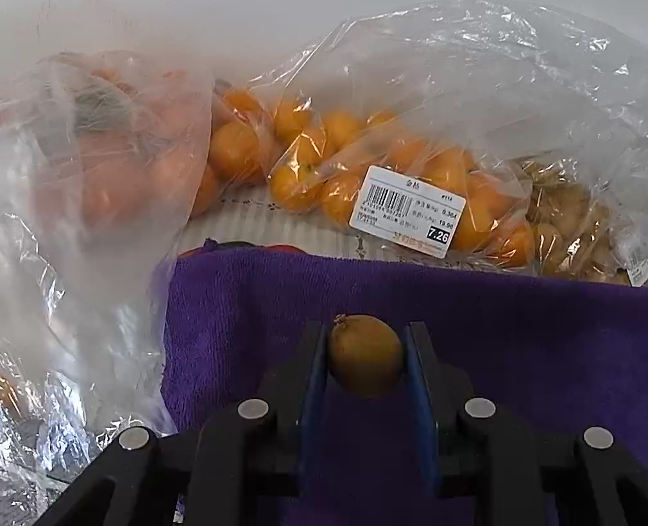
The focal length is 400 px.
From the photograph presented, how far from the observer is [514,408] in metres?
0.171

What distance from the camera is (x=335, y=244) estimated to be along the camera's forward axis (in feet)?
0.730

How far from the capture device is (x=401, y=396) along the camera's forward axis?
0.169 m

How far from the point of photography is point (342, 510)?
0.137 metres

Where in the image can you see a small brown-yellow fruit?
(366, 353)

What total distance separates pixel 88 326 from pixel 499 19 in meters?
0.253

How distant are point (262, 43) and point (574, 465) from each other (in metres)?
0.275

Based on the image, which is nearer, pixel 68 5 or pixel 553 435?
pixel 553 435

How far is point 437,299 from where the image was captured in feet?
0.579

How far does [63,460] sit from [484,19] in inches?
11.69

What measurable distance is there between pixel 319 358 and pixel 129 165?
0.425ft

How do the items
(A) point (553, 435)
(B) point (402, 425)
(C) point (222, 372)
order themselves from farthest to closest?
(B) point (402, 425)
(C) point (222, 372)
(A) point (553, 435)

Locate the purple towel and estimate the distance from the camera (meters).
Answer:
(531, 347), 0.189 meters

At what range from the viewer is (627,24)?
190 millimetres

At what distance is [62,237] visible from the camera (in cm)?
14.2

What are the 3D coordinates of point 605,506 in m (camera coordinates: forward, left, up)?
(0.045, -0.047, -0.044)

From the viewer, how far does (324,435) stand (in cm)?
15.5

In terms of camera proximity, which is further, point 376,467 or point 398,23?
point 398,23

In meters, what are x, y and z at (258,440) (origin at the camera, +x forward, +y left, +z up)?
(0.076, 0.014, -0.037)
